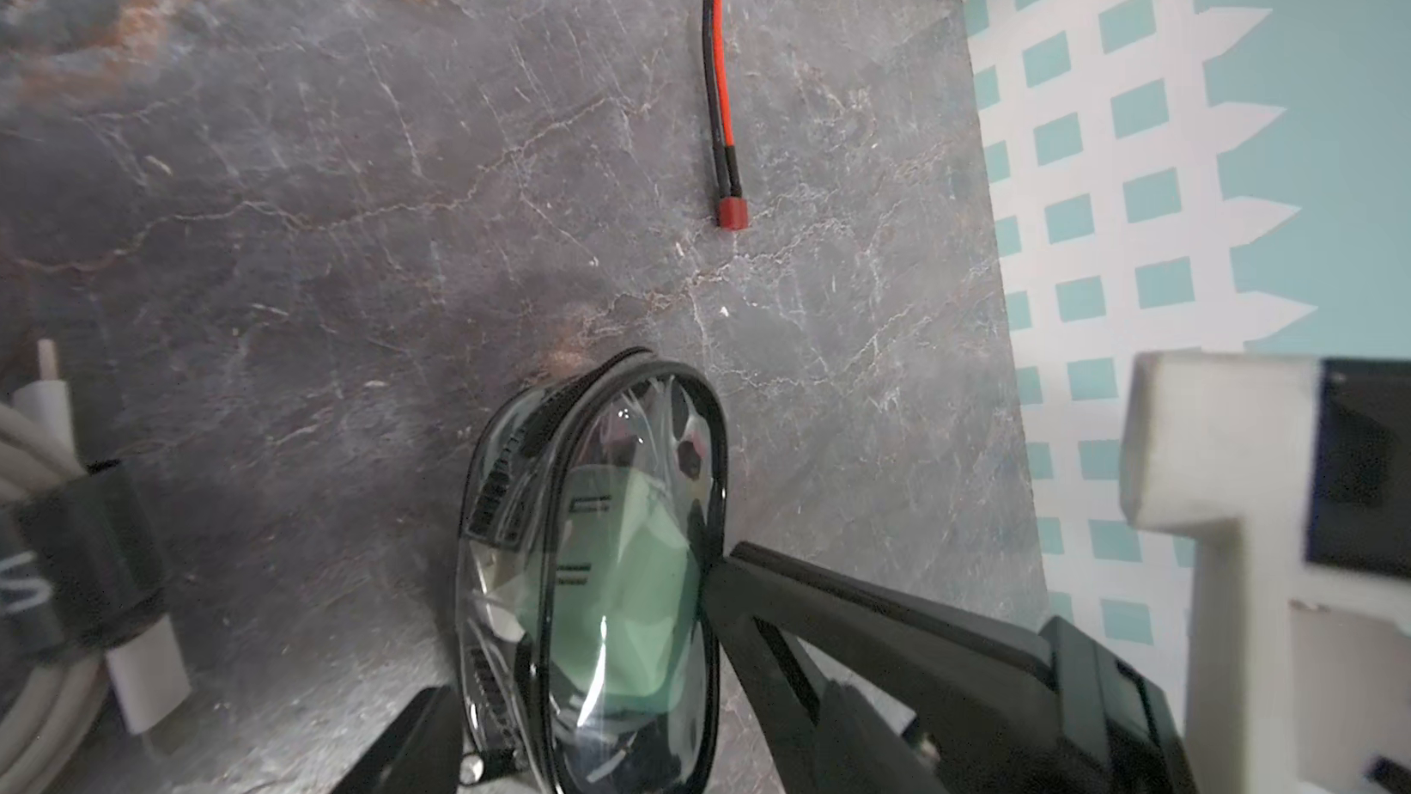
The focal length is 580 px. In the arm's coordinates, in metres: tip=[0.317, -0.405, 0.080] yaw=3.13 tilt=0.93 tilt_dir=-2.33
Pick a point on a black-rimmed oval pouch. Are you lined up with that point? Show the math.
Black-rimmed oval pouch: at (552, 672)
Going straight down, the gripper lands at: (529, 677)
Offset right in the picture ≈ 0.004 m
Offset up in the picture ≈ 0.001 m
Picture right, in the arm's axes = (cos(yaw), sin(yaw)) = (cos(3.13), sin(3.13)) = (-1.000, 0.012)
Picture up, in the arm's axes = (-sin(yaw), cos(yaw)) = (-0.012, -1.000)
Move = offset right × picture right + offset up × picture up = 0.004 × (-1.000, 0.012) + 0.001 × (-0.012, -1.000) = (-0.004, -0.001) m
New position = tip + move = (0.317, -0.405) + (-0.004, -0.001) = (0.313, -0.406) m
Length of the move = √((-0.004)² + (-0.001)²) = 0.004 m
Lined up (within 0.02 m)? 0.004 < 0.02, so yes
